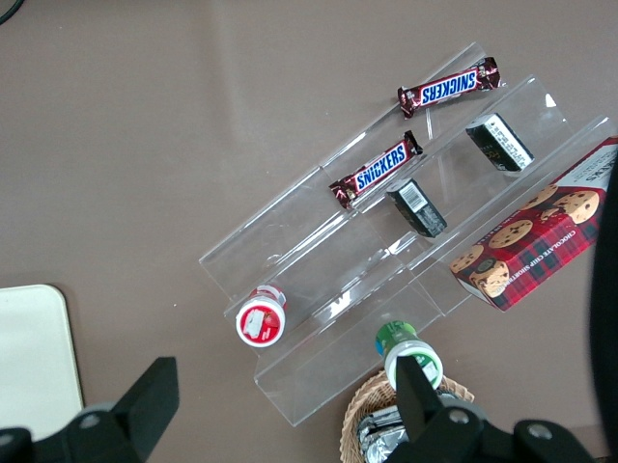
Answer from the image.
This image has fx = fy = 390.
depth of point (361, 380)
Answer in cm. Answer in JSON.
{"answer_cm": 60.5}
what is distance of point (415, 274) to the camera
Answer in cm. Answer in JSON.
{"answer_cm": 46.2}
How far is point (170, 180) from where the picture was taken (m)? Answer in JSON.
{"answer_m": 0.572}
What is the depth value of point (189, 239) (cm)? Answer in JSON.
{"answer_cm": 58.1}
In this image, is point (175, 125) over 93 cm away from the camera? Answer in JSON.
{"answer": false}
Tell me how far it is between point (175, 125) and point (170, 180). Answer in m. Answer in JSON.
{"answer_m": 0.081}
